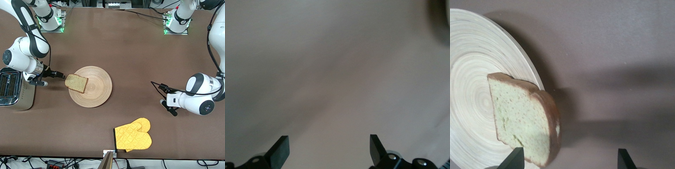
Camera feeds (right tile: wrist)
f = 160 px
From the wrist cam's viewpoint, getting the tool on the bread at pixel (524, 123) means going up.
From the fingertips, the distance to the plate at pixel (475, 77) comes to 0.239 m.
Relative to the jaws, the side-to-side position of the bread at pixel (524, 123) is 0.066 m to the left.
